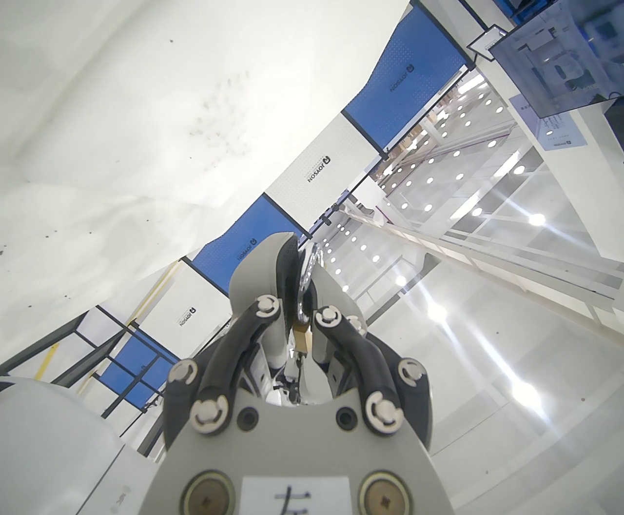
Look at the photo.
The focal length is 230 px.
The surface at (393, 28) — depth? Tell me briefly.
Answer: Looks like 0.35 m.
For this image, determine the depth of the surface at (229, 240). Tell me briefly.
Answer: That's 3.51 m.
how far away is the surface at (467, 160) from the surface at (80, 280)
Tell me briefly.
Answer: Somewhere around 9.03 m.
nearer the camera? the surface at (467, 160) or the surface at (80, 280)
Tell me briefly.
Answer: Going with the surface at (80, 280).
Which is closest to the camera between the surface at (381, 230) and the surface at (116, 164)? Tell me briefly.
Answer: That would be the surface at (116, 164).
Where along the depth axis is the surface at (472, 394), counting from the camera? Tell me briefly.
Answer: Its depth is about 5.97 m.
